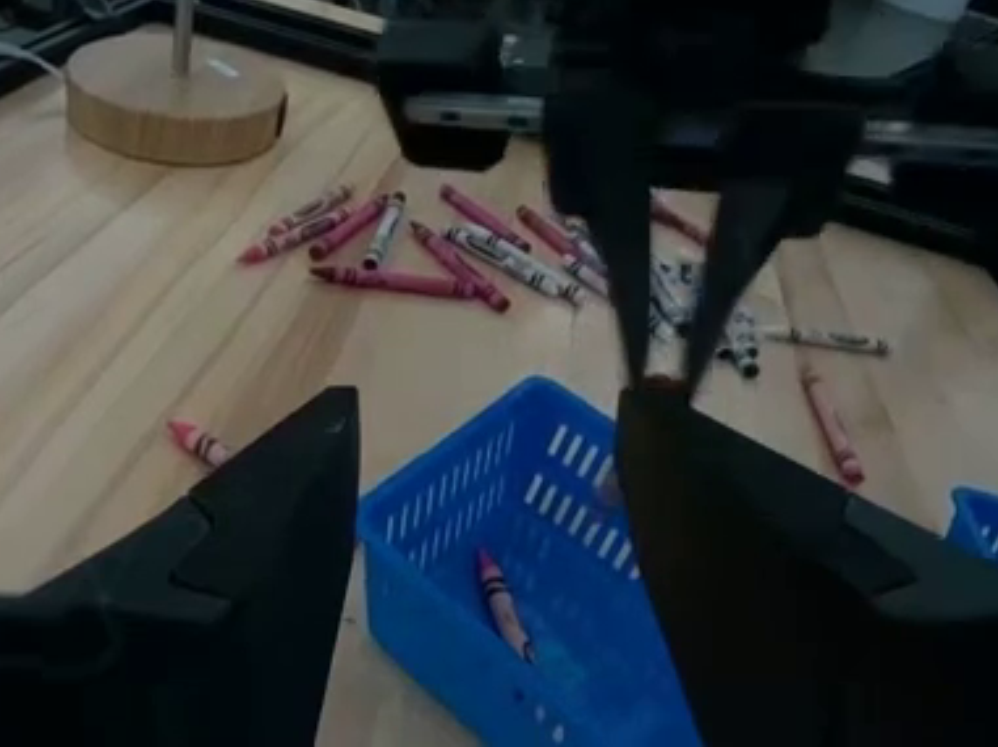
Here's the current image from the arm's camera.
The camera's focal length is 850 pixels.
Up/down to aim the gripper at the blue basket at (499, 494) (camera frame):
down
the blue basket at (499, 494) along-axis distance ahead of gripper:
189 mm
